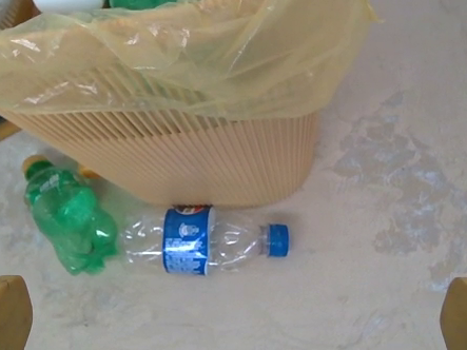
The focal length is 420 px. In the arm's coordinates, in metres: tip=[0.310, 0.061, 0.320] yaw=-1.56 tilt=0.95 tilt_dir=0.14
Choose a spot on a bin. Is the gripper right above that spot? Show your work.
Bin: at (193, 150)
Where the gripper would land: (299, 342)
Error right in the image ≈ -0.052 m
Error up in the image ≈ 0.106 m
Image right, in the arm's axes = (cos(yaw), sin(yaw)) = (cos(-1.56), sin(-1.56)) = (0.011, -1.000)
Image up, in the arm's axes = (-sin(yaw), cos(yaw)) = (1.000, 0.011)
Move = error right * image right + error up * image up = -0.052 * (0.011, -1.000) + 0.106 * (1.000, 0.011) = (0.105, 0.053) m
Goal = tip + move = (0.310, 0.061) + (0.105, 0.053) = (0.415, 0.114) m
Distance to move = sqrt(0.105^2 + 0.053^2) = 0.118 m
Lined up (within 0.02 m)? 0.118 >= 0.02, so no
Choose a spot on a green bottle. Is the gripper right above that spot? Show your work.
Green bottle: at (72, 218)
Where the gripper would land: (299, 342)
Error right in the image ≈ -0.205 m
Error up in the image ≈ 0.104 m
Image right, in the arm's axes = (cos(yaw), sin(yaw)) = (cos(-1.56), sin(-1.56)) = (0.011, -1.000)
Image up, in the arm's axes = (-sin(yaw), cos(yaw)) = (1.000, 0.011)
Move = error right * image right + error up * image up = -0.205 * (0.011, -1.000) + 0.104 * (1.000, 0.011) = (0.102, 0.206) m
Goal = tip + move = (0.310, 0.061) + (0.102, 0.206) = (0.412, 0.267) m
Distance to move = sqrt(0.102^2 + 0.206^2) = 0.230 m
Lined up (within 0.02 m)? 0.230 >= 0.02, so no
